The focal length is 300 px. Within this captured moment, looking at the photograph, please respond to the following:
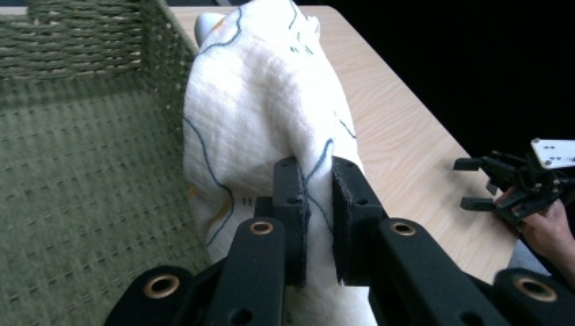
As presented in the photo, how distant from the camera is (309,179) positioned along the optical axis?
0.092m

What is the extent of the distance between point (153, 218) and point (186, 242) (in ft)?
0.120

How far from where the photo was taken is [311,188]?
3.61 inches

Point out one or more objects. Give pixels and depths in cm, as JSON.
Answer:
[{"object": "cloth", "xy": [258, 116], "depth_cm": 11.4}]

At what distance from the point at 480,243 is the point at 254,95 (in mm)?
488

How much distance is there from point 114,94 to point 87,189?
4.46 inches

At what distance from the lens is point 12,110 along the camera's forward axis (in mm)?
261

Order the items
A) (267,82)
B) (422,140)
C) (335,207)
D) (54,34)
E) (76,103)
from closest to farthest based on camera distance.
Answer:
(335,207), (267,82), (54,34), (76,103), (422,140)

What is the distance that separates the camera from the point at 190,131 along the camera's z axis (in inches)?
4.80

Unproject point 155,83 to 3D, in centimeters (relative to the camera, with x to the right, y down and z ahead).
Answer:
(-14.5, -8.7, 32.1)

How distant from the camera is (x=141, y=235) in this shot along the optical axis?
0.253 metres

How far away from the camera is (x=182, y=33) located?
9.49 inches

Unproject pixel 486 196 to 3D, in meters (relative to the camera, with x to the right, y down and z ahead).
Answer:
(0.362, 0.060, 0.533)

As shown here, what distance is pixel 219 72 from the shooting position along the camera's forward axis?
119 mm

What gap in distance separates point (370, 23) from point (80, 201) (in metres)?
0.789

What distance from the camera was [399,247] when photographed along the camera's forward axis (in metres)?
0.064

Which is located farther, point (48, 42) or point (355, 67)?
point (355, 67)

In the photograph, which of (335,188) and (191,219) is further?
(191,219)
